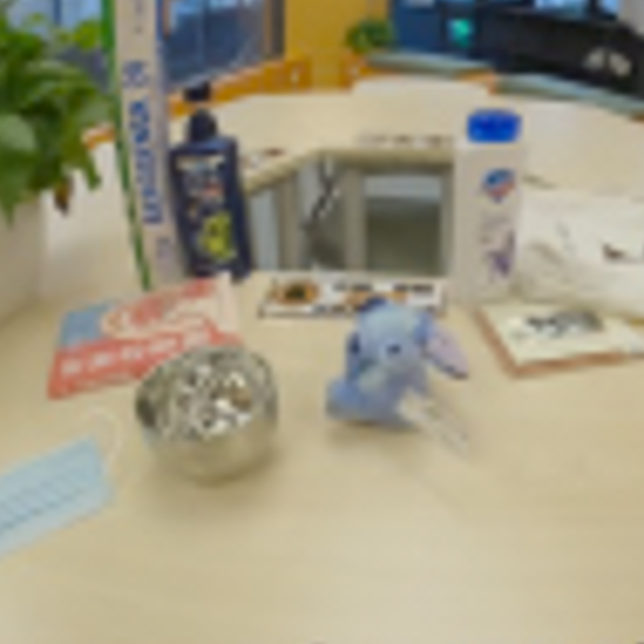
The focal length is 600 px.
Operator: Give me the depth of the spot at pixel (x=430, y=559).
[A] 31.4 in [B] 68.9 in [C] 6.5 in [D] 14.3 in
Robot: [D] 14.3 in
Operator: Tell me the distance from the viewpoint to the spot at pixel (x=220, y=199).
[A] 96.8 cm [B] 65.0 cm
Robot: [B] 65.0 cm
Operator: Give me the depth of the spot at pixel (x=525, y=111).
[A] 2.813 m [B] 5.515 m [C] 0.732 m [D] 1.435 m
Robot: [D] 1.435 m
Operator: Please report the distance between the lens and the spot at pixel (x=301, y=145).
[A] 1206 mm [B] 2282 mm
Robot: [A] 1206 mm
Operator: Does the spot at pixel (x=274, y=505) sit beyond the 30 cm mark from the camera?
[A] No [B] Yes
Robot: [B] Yes
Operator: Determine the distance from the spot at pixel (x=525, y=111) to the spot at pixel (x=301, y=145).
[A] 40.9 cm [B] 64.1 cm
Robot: [B] 64.1 cm
